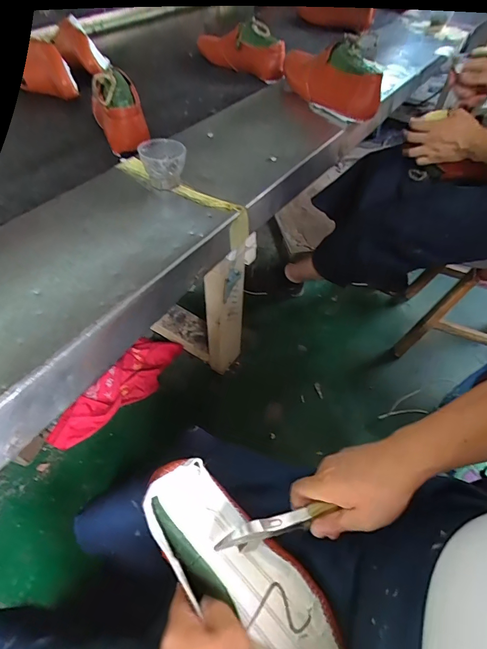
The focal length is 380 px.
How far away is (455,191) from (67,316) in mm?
802

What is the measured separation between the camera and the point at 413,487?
35.0cm

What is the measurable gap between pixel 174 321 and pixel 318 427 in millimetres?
526

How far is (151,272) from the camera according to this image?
44.1 cm

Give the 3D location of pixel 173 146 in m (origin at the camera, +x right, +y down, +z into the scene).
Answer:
(-0.100, -0.254, 0.547)

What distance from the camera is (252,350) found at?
1.21 meters

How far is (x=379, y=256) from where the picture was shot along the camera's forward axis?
923 mm

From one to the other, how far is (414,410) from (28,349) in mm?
1024

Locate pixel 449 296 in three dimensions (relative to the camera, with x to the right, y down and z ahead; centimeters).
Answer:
(57.3, -7.9, 106.5)

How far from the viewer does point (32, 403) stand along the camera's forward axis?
1.166ft

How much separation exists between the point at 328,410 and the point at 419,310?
53.0cm

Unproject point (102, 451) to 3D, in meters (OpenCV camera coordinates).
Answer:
(-0.367, 0.332, 0.997)

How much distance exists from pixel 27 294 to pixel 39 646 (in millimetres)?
371

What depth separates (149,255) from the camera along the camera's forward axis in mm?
463

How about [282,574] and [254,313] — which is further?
[254,313]

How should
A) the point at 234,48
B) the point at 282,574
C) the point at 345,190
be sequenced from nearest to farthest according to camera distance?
the point at 282,574 < the point at 234,48 < the point at 345,190

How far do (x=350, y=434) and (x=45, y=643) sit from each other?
85.6cm

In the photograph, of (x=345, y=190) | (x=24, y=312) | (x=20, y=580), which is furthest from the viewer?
(x=345, y=190)

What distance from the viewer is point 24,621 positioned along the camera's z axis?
1.429ft

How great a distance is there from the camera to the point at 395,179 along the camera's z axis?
0.97 meters

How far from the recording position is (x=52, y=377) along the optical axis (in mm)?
365

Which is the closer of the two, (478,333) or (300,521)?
(300,521)

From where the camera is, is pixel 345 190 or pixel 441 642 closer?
pixel 441 642
